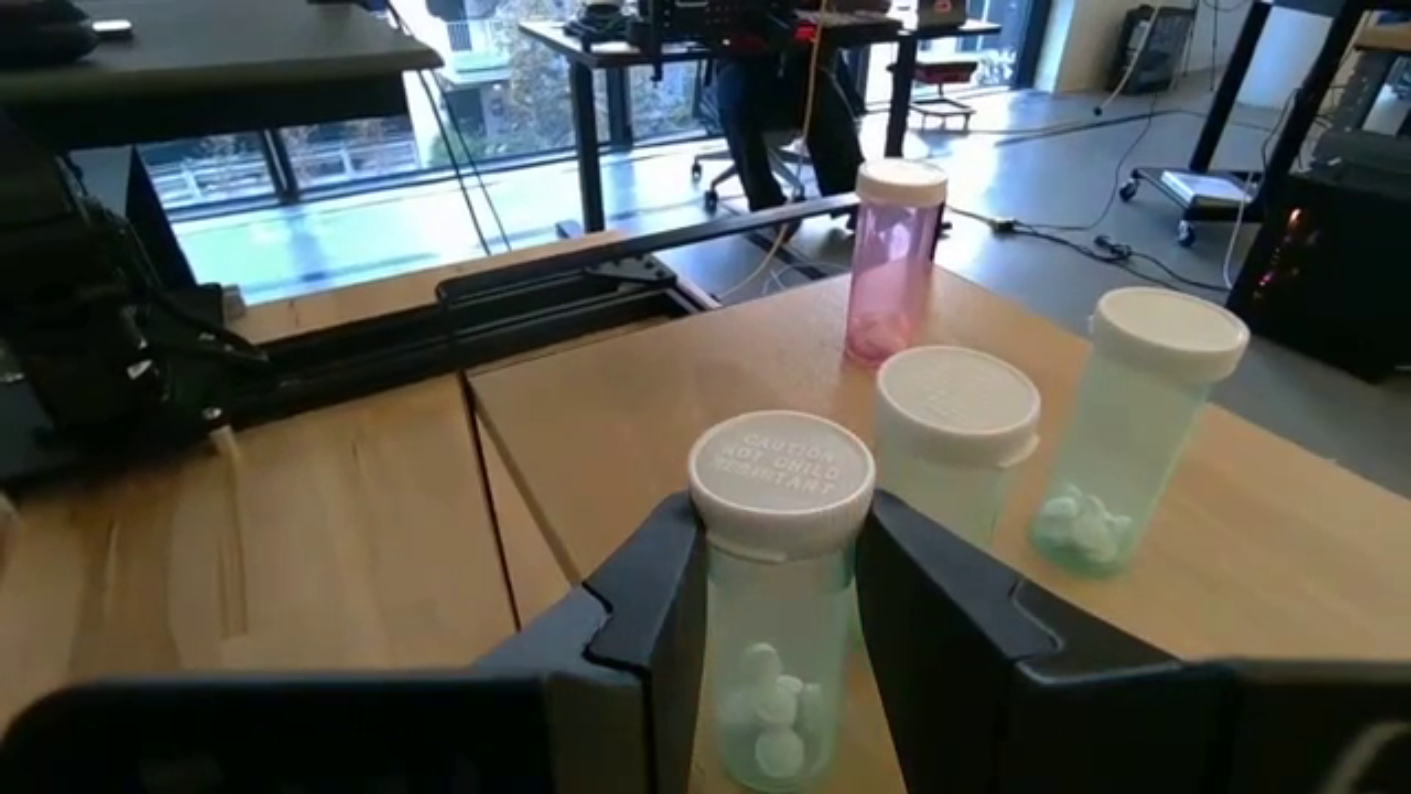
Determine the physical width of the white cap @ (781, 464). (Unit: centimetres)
Looks like 2.5 cm.
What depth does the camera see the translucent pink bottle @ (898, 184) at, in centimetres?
Estimated at 20.3 cm.
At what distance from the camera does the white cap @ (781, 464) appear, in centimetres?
Estimated at 10.3 cm.
